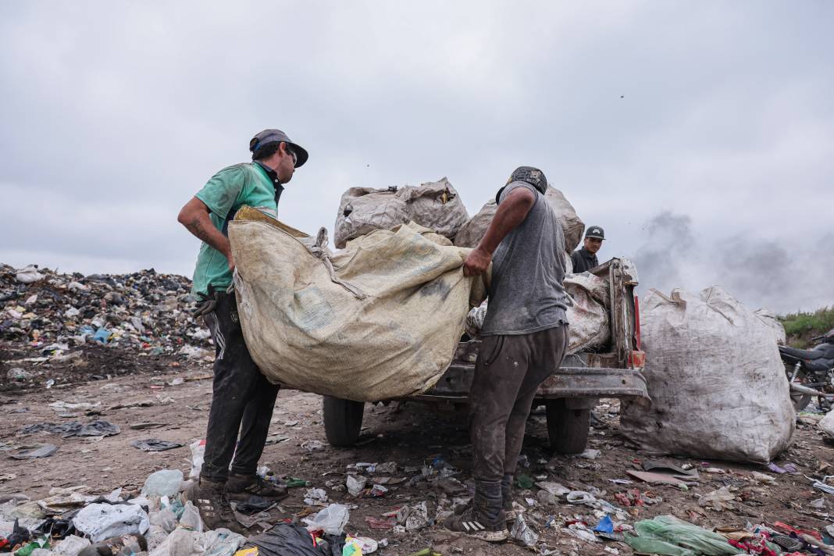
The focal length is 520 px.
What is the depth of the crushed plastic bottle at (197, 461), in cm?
310.2
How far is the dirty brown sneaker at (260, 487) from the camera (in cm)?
285.0
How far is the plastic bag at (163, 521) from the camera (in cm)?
248.0
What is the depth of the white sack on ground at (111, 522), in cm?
238.1
